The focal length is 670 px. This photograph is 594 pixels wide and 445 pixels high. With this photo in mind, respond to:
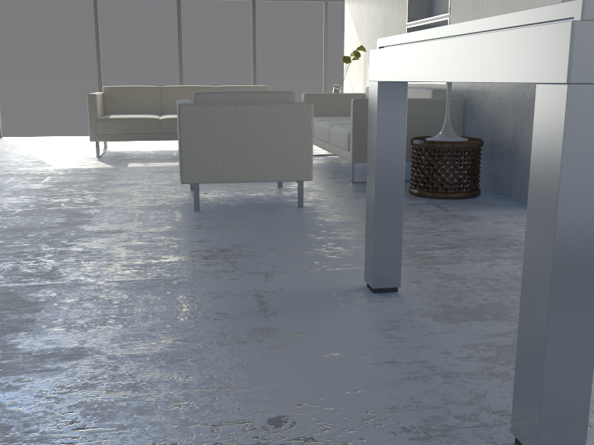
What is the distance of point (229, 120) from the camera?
370cm

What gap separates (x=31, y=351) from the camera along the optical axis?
1.83 m

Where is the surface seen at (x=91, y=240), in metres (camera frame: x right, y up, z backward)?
(-0.94, -0.08, -3.08)

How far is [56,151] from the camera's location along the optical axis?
6858 mm

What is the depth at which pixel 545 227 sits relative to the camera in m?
1.22

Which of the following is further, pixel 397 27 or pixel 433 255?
pixel 397 27

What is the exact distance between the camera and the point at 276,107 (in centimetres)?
373

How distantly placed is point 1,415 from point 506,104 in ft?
11.7

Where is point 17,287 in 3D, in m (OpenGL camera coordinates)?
(-1.00, -0.23, -2.38)

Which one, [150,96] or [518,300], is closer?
[518,300]

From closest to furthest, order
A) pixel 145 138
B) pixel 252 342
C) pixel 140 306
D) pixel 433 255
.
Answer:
pixel 252 342, pixel 140 306, pixel 433 255, pixel 145 138

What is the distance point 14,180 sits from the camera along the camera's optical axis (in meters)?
4.90

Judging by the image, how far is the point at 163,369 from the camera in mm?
1718

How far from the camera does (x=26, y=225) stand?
3.40 meters

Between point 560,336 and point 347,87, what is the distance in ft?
22.8

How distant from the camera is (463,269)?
2628 mm

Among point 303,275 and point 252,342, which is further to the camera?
point 303,275

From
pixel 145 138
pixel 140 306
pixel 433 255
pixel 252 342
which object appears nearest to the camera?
pixel 252 342

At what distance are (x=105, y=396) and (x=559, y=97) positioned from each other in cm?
116

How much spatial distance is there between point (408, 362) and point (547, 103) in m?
0.82

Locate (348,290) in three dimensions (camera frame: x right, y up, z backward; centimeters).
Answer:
(18, -24, -236)

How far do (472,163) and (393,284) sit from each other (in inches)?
81.0

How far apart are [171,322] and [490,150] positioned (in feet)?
9.88
